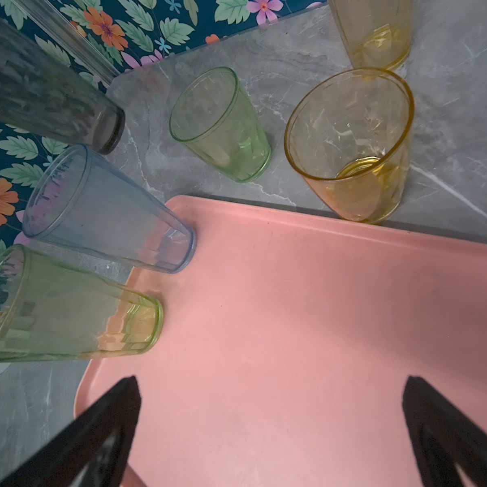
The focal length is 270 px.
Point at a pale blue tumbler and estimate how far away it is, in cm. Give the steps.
Pixel: (90, 212)
Endpoints: (102, 257), (125, 175)
Span in the image = √((125 − 102)² + (257 − 175)²) = 85 px
Real span ≈ 7.2 cm
Depth = focal length × real span ÷ span in the image = 270 × 7.2 ÷ 85 = 22.9 cm
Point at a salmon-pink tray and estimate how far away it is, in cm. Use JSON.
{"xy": [314, 308], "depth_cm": 23.2}
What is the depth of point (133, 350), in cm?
28.6
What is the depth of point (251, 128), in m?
0.28
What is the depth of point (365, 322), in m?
0.21
